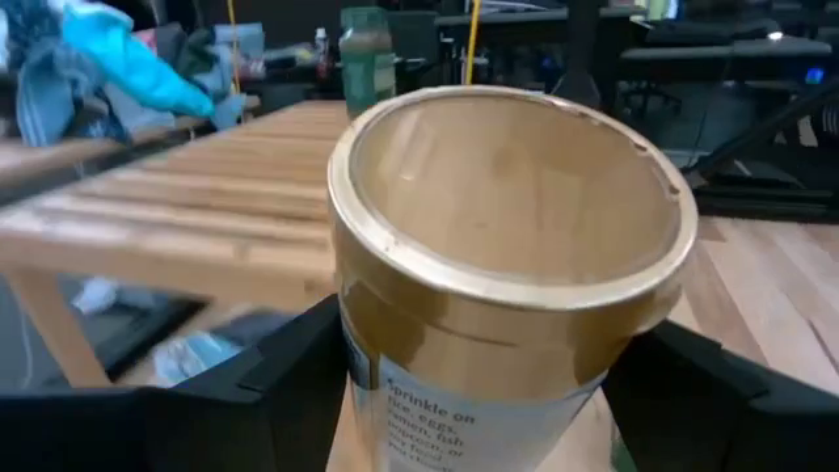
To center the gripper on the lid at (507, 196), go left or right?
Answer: I'm going with right.
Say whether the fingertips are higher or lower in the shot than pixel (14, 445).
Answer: In the shot, the fingertips appear higher than pixel (14, 445).
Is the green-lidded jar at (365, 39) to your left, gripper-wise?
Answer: Yes.
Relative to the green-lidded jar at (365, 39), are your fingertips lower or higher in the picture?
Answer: In the picture, the fingertips appear lower than the green-lidded jar at (365, 39).
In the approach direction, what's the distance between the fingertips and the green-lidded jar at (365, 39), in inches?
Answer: About 15 inches, forward only.
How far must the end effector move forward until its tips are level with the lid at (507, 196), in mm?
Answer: I'd say 6 millimetres.
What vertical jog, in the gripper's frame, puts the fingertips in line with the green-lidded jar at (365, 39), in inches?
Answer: Move the gripper 4 inches up.
